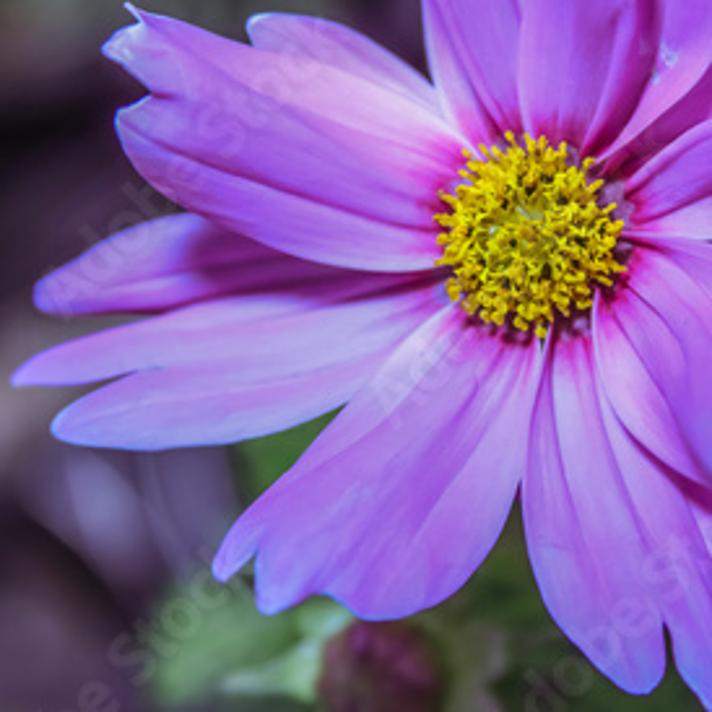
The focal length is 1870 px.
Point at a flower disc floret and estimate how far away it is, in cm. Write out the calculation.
Location: (526, 235)
Edge pixels: (513, 133), (539, 336)
Size in pixels = sqrt((539 - 513)**2 + (336 - 133)**2) = 205 px
Actual size ~ 1.5 cm
Depth = focal length * actual size / size in pixels = 1870 * 1.5 / 205 = 13.7 cm
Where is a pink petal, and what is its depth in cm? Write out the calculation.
Location: (227, 365)
Edge pixels: (14, 380), (440, 307)
Size in pixels = sqrt((440 - 14)**2 + (380 - 307)**2) = 432 px
Actual size ~ 3.2 cm
Depth = focal length * actual size / size in pixels = 1870 * 3.2 / 432 = 13.9 cm
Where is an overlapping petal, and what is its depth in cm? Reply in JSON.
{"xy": [637, 546], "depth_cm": 12.9}
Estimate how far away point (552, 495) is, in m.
0.132
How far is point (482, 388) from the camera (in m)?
0.139
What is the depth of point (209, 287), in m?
0.141
